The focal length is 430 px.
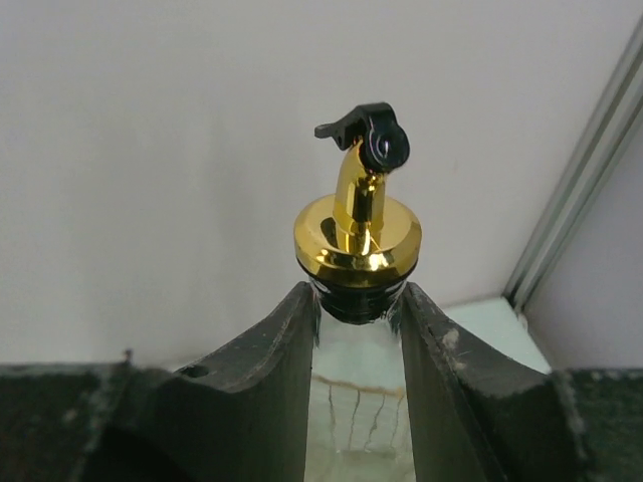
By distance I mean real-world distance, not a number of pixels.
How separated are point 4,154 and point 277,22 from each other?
0.19m

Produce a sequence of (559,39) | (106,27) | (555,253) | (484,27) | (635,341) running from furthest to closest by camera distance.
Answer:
1. (555,253)
2. (635,341)
3. (559,39)
4. (484,27)
5. (106,27)

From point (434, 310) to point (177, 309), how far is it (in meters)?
0.37

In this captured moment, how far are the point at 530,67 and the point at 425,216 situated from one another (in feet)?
0.54

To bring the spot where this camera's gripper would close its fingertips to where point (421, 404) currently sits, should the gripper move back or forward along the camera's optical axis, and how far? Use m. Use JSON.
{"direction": "back", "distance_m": 0.047}

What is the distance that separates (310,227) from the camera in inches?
4.76

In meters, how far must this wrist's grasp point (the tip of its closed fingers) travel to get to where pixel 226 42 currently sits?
0.21

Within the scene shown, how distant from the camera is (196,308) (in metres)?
0.44

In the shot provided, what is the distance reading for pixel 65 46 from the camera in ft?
0.85

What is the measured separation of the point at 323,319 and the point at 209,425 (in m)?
0.09

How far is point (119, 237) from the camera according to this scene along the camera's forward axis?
1.179 ft

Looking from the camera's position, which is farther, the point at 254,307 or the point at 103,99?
the point at 254,307

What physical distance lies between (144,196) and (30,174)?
70 mm

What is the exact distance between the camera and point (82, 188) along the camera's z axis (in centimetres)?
32.3

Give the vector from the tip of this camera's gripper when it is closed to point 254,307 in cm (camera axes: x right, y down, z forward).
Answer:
(-8.2, 5.2, 31.3)

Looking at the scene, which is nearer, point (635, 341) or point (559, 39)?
point (559, 39)

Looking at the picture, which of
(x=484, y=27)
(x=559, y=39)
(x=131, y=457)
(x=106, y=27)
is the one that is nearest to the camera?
(x=131, y=457)

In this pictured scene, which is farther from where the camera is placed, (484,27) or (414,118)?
(414,118)

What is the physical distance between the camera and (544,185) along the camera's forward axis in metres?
0.45

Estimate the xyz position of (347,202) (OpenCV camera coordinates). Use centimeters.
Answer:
(0.7, -1.0, 10.8)

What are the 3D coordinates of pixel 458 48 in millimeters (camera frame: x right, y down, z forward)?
(104, -146, 318)

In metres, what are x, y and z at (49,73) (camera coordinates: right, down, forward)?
(-0.159, -0.099, 0.268)

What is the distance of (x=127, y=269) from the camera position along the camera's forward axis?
0.38 m

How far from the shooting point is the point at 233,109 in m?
0.31

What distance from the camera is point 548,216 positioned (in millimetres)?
481

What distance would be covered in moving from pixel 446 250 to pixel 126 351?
1.167 ft

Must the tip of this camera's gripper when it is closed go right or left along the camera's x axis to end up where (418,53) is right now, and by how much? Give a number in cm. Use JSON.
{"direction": "right", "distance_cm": 5.9}
